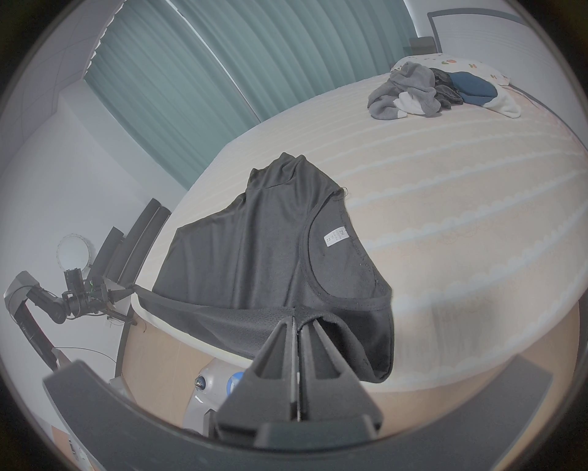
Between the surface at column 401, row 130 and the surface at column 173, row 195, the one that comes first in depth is the surface at column 401, row 130.
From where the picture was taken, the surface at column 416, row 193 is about 186 millimetres away.
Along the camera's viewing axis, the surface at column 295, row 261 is 217 millimetres out.
